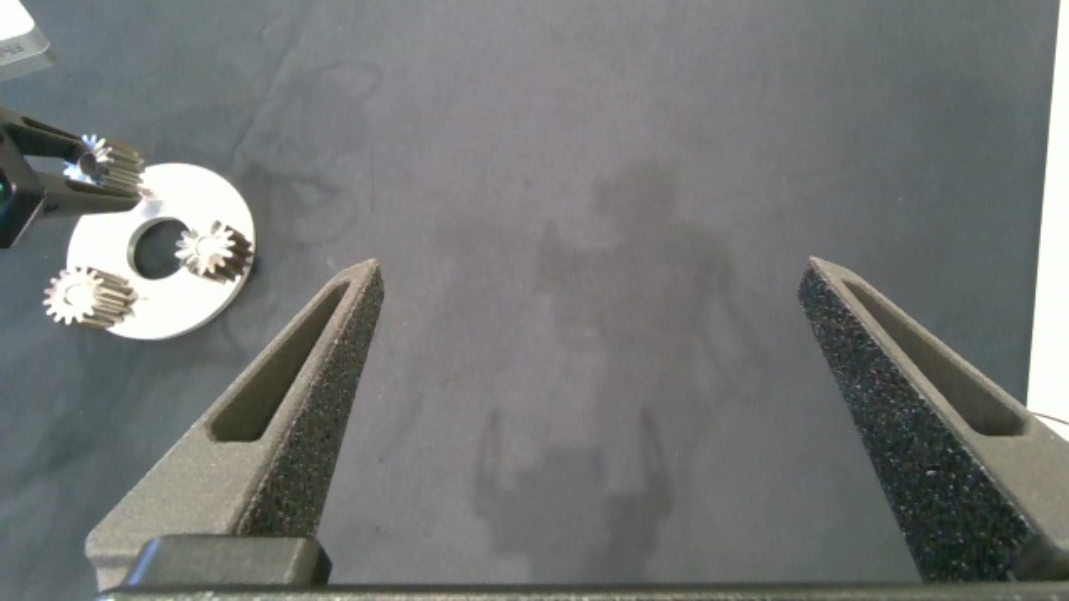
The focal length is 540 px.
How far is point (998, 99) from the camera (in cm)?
42.7
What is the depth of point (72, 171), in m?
0.36
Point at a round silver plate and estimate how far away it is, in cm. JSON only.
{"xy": [191, 197], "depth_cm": 41.4}
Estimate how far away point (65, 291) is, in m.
0.36
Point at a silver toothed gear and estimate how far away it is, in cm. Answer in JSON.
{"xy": [91, 297], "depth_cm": 35.9}
